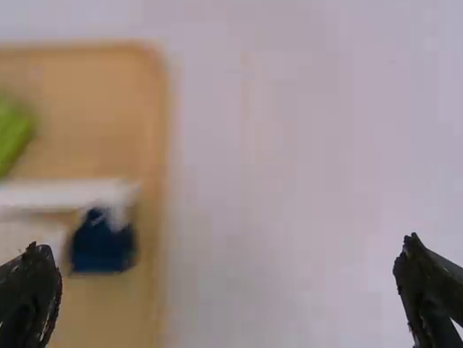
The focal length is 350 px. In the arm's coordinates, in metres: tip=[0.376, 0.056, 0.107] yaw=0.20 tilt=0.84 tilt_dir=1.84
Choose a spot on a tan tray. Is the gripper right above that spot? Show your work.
Tan tray: pixel (99, 74)
Going straight down, the gripper lands at: (237, 270)
Offset right in the image ≈ -0.105 m
Offset up in the image ≈ 0.143 m
Image right, in the arm's axes = (cos(yaw), sin(yaw)) = (cos(0.20), sin(0.20)) = (0.980, 0.199)
Image up, in the arm's axes = (-sin(yaw), cos(yaw)) = (-0.199, 0.980)
Move = offset right · image right + offset up · image up = -0.105 · (0.980, 0.199) + 0.143 · (-0.199, 0.980) = (-0.131, 0.119) m
Target = tip + move = (0.376, 0.056) + (-0.131, 0.119) = (0.245, 0.175) m
Distance to move = √((-0.131)² + 0.119²) = 0.177 m
Lined up (within 0.02 m)? 0.177 ≥ 0.02, so no
